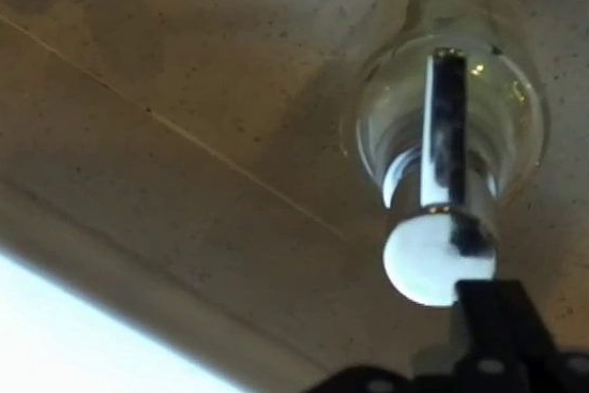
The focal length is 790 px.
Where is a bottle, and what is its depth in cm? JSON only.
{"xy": [446, 119], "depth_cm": 19.7}
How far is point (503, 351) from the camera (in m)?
0.133
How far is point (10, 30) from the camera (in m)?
0.370
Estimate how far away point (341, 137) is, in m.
0.386
